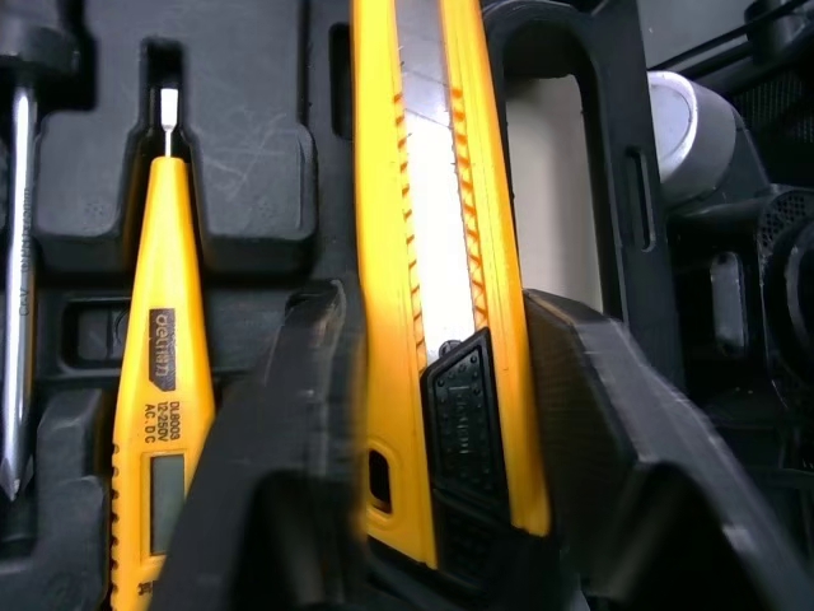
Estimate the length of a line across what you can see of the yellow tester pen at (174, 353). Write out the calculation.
Actual size ~ 1.4 cm
Endpoints: (126, 347), (206, 357)
Size in pixels = sqrt((206 - 126)**2 + (357 - 347)**2) = 81 px
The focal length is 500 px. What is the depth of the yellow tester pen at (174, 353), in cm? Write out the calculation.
Depth = focal length * actual size / size in pixels = 500 * 1.4 / 81 = 8.6 cm
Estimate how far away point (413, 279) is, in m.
0.093
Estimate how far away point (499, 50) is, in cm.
12.1
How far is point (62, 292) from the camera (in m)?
0.097
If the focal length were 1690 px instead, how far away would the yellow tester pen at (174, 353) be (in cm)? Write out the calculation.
Depth = focal length * actual size / size in pixels = 1690 * 1.4 / 81 = 29.2 cm
